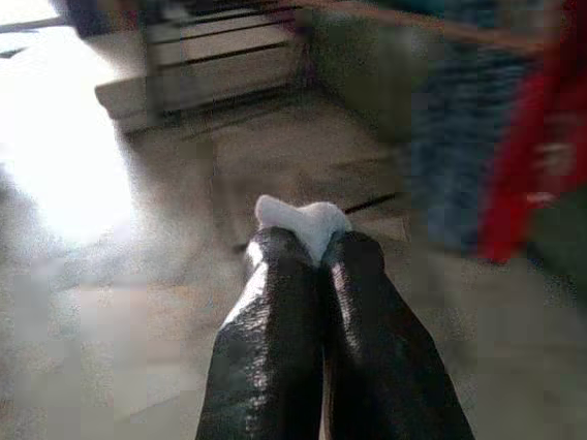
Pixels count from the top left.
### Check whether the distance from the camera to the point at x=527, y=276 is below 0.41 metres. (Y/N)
N

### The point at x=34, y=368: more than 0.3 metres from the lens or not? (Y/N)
Y

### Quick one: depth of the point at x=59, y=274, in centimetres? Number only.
95.7

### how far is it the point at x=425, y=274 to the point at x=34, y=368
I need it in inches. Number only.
32.7

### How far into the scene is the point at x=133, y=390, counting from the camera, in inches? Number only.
30.0

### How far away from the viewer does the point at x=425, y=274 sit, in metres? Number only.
0.949

